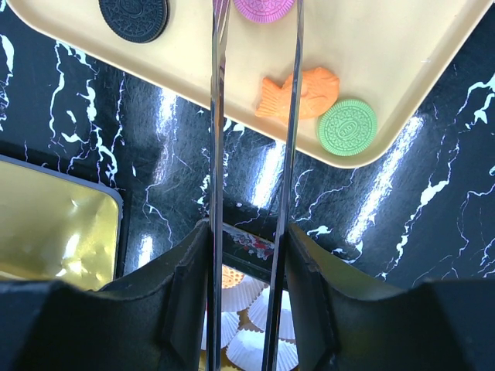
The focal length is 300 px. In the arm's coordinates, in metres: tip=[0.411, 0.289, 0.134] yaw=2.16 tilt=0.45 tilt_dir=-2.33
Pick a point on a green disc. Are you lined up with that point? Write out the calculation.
Green disc: at (348, 126)
Spot straight below the gripper: (263, 152)
Gap right in the picture ≈ 0.066 m
Gap up in the picture ≈ 0.027 m
Picture right, in the arm's axes = (cos(yaw), sin(yaw)) = (cos(2.16), sin(2.16)) = (-0.556, 0.831)
Picture up, in the arm's axes = (-sin(yaw), cos(yaw)) = (-0.831, -0.556)
Move = gap right * picture right + gap up * picture up = 0.066 * (-0.556, 0.831) + 0.027 * (-0.831, -0.556) = (-0.059, 0.040) m
Goal = tip + move = (0.411, 0.289) + (-0.059, 0.040) = (0.352, 0.329) m
Distance to move = sqrt((-0.059)^2 + 0.040^2) = 0.071 m
Lined up (within 0.02 m)? 0.071 >= 0.02, so no
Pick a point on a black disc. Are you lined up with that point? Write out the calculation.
Black disc: at (134, 16)
Spot straight below the gripper: (263, 152)
Gap right in the picture ≈ -0.090 m
Gap up in the picture ≈ 0.103 m
Picture right, in the arm's axes = (cos(yaw), sin(yaw)) = (cos(2.16), sin(2.16)) = (-0.556, 0.831)
Picture up, in the arm's axes = (-sin(yaw), cos(yaw)) = (-0.831, -0.556)
Move = gap right * picture right + gap up * picture up = -0.090 * (-0.556, 0.831) + 0.103 * (-0.831, -0.556) = (-0.036, -0.132) m
Goal = tip + move = (0.411, 0.289) + (-0.036, -0.132) = (0.375, 0.157) m
Distance to move = sqrt((-0.036)^2 + (-0.132)^2) = 0.137 m
Lined up (within 0.02 m)? 0.137 >= 0.02, so no
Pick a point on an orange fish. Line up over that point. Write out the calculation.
Orange fish: at (305, 92)
Spot straight below the gripper: (263, 152)
Gap right in the picture ≈ 0.031 m
Gap up in the picture ≈ 0.052 m
Picture right, in the arm's axes = (cos(yaw), sin(yaw)) = (cos(2.16), sin(2.16)) = (-0.556, 0.831)
Picture up, in the arm's axes = (-sin(yaw), cos(yaw)) = (-0.831, -0.556)
Move = gap right * picture right + gap up * picture up = 0.031 * (-0.556, 0.831) + 0.052 * (-0.831, -0.556) = (-0.060, -0.003) m
Goal = tip + move = (0.411, 0.289) + (-0.060, -0.003) = (0.351, 0.286) m
Distance to move = sqrt((-0.060)^2 + (-0.003)^2) = 0.060 m
Lined up before the move (within 0.02 m)? 0.060 >= 0.02, so no
